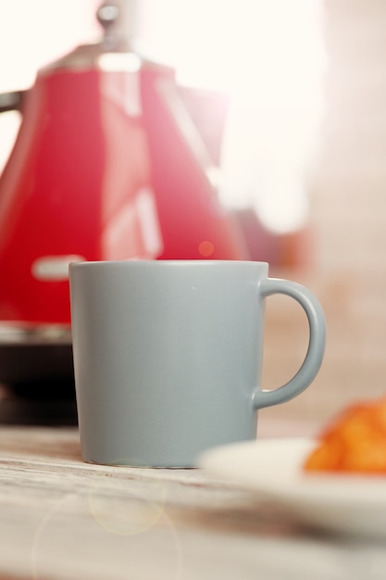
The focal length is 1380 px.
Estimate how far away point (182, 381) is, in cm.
57.1
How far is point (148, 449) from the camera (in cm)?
57.6
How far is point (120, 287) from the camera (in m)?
0.58
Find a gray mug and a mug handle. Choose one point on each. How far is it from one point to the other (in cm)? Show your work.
Gray mug: at (175, 357), depth ≈ 57.0 cm
Mug handle: at (313, 342), depth ≈ 58.1 cm
Difference across the image ≈ 5.8 cm
Depth difference = 58.1 - 57.0 = 1.1 cm
Total distance = √(difference across the image² + depth difference²) = √(5.8² + 1.1²) = 5.9 cm
